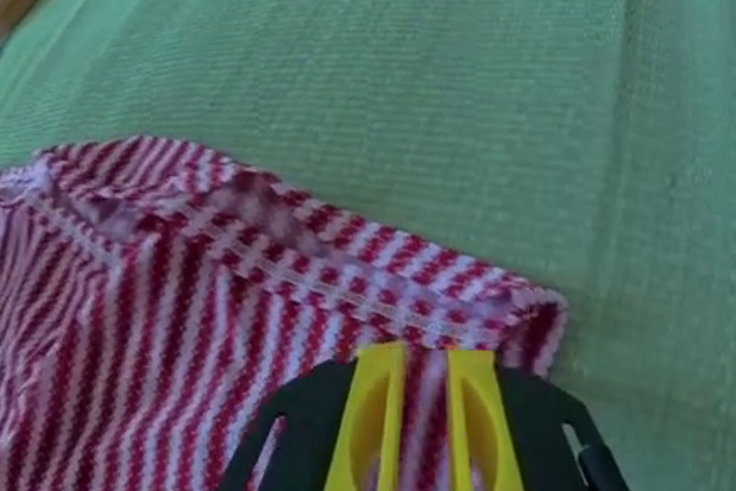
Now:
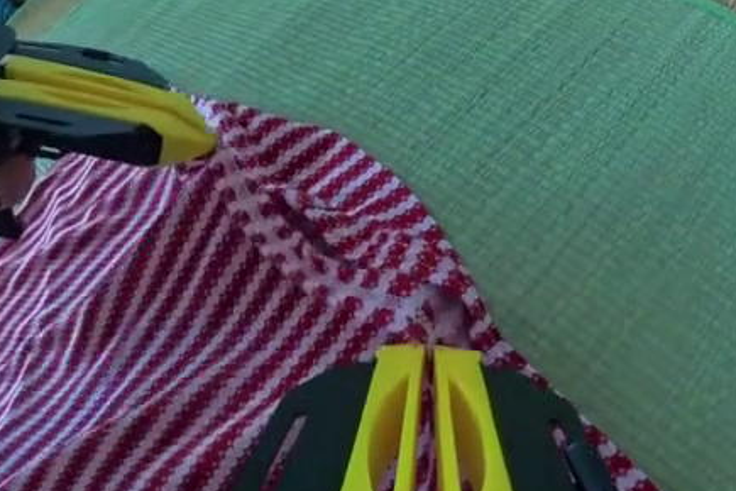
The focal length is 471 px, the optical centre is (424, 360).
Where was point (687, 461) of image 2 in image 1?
[501, 233]
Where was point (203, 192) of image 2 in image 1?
[49, 227]
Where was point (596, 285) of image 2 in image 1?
[371, 142]
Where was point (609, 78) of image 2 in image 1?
[346, 2]
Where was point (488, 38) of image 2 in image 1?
[243, 18]
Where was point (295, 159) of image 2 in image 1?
[110, 168]
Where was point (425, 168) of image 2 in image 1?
[214, 126]
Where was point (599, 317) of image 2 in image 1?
[381, 163]
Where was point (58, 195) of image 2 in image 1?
out of view
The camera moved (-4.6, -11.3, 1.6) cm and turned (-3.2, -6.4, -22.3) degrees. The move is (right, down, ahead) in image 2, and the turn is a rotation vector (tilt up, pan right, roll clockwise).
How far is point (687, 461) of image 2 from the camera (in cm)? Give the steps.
Match in image 1: (501, 233)
Lens distortion: too large to triangulate
Depth by eye: about 23.3 cm
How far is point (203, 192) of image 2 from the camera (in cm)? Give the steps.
Match in image 1: (49, 227)
Lens distortion: too large to triangulate
Depth by eye: about 32.1 cm
